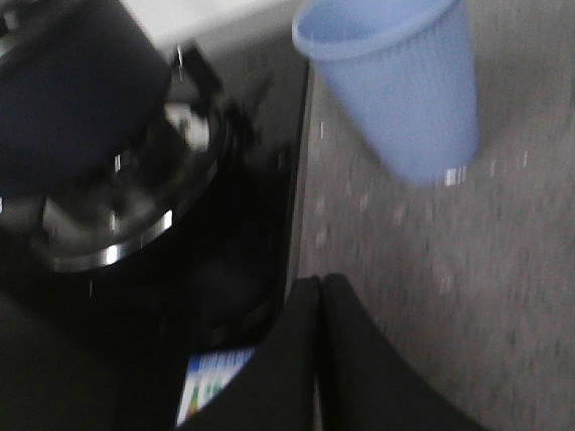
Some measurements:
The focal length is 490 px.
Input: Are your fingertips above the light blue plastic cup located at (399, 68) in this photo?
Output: No.
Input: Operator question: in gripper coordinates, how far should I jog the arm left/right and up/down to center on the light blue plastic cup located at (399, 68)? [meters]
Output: Move 0.032 m right and 0.041 m up.
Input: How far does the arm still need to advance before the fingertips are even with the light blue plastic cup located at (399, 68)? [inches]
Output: That'd be 4.4 in.
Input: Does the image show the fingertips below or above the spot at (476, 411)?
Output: In the image, the fingertips are above the spot at (476, 411).
